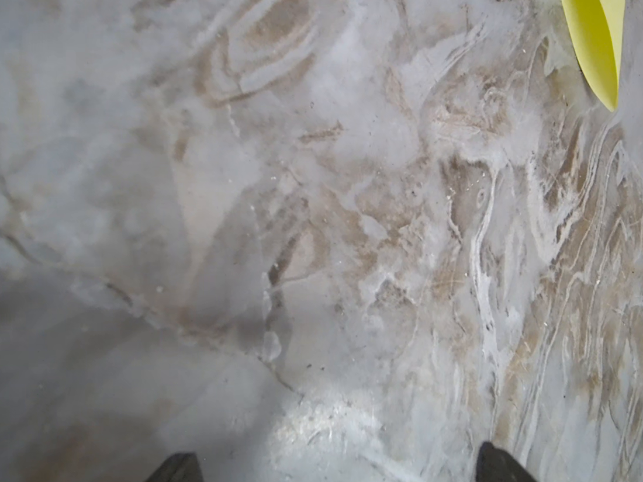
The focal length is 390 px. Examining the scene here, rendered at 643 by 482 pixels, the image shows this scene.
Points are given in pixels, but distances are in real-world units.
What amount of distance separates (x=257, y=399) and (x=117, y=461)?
0.119ft

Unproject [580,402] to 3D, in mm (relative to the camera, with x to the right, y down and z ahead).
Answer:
(143, 84, 209)

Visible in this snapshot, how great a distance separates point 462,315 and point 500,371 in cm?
3.6

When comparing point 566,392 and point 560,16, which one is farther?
point 560,16

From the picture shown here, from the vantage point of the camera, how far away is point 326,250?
0.131 m

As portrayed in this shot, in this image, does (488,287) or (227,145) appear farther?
(488,287)

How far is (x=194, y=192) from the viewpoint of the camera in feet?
0.361

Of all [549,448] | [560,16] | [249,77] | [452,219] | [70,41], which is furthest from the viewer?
[560,16]

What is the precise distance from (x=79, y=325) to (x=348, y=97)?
10.4cm

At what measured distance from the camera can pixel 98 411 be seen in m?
0.095

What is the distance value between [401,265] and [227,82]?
84mm

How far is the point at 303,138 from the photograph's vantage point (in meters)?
0.129

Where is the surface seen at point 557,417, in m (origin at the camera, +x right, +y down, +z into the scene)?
(0.122, 0.085, 0.196)

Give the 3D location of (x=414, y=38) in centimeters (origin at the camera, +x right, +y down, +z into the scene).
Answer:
(3.8, -7.7, 15.9)

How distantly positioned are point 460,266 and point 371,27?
0.096m

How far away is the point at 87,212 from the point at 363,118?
0.092 m

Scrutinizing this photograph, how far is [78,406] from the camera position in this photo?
93 mm

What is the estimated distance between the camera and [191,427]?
4.16 inches

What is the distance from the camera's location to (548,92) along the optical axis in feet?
0.687

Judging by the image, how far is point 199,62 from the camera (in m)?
0.113

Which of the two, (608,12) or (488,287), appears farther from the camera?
(608,12)

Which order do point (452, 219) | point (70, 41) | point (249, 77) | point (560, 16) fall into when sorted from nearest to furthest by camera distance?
point (70, 41) < point (249, 77) < point (452, 219) < point (560, 16)

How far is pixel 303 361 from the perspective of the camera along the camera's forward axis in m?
0.124
